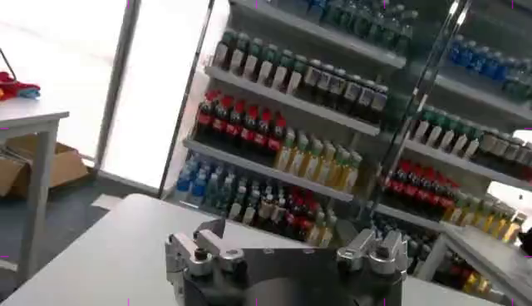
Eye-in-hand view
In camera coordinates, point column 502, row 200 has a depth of 1.67 meters.
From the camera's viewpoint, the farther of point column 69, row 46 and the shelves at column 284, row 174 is point column 69, row 46.
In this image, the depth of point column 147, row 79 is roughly 1.84 meters.
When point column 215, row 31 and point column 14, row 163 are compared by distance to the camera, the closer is point column 215, row 31.
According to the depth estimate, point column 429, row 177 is 1.43 meters from the camera.
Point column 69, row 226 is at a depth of 1.49 meters.
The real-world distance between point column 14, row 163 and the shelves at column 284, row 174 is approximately 1.45 meters.
